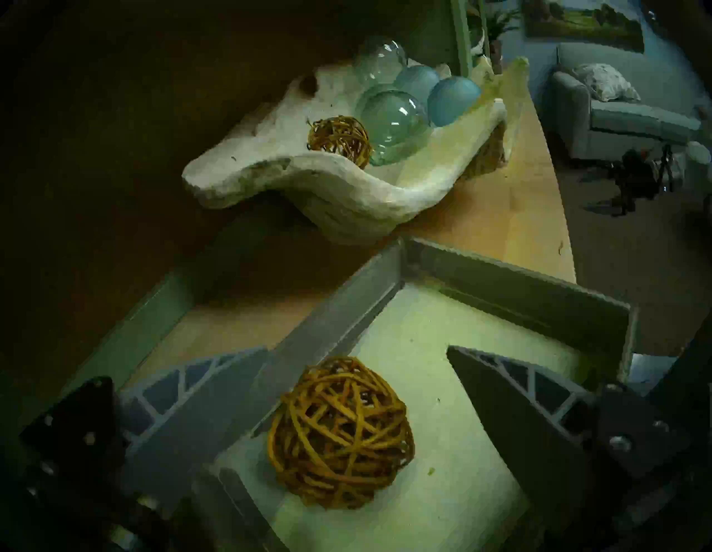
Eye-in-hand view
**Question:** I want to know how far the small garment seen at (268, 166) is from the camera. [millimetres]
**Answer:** Small garment not visible

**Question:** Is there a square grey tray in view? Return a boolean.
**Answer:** True

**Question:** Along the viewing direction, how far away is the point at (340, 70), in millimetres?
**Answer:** 439

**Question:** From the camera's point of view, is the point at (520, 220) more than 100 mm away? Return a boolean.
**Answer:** True

